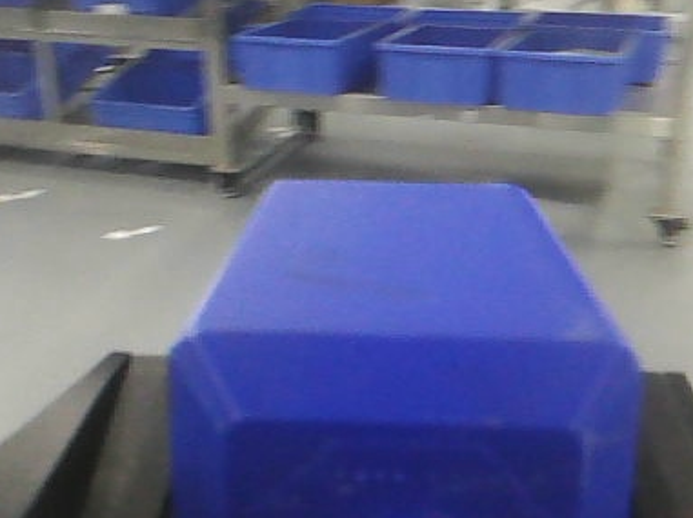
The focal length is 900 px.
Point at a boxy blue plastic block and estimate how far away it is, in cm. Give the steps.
Position in the image: (404, 380)
Endpoints: (173, 444), (633, 444)
Span in pixels = 633 − 173 = 460 px
Real span ≈ 4.4 cm
Distance = focal length × real span ÷ span in pixels = 900 × 4.4 ÷ 460 = 8.6 cm
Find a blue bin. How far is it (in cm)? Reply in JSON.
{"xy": [555, 69], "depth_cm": 235.0}
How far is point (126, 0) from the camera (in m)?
2.792
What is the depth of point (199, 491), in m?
0.083
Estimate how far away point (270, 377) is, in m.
0.081
